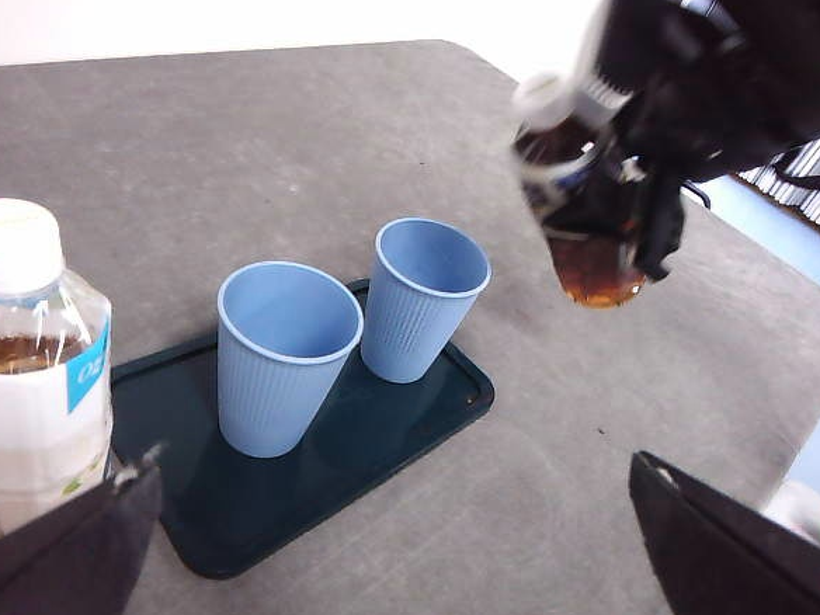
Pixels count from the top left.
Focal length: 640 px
**Tell me the sideways offset of the tray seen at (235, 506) relative to the end effector. (Unit: metres) Tell me briefly.**
Roughly 0.098 metres left.

**Please estimate how far the tray lies ahead of the gripper tips along its pointing axis. (Unit: metres) Tell me briefly.**
0.216 metres in the pointing direction.

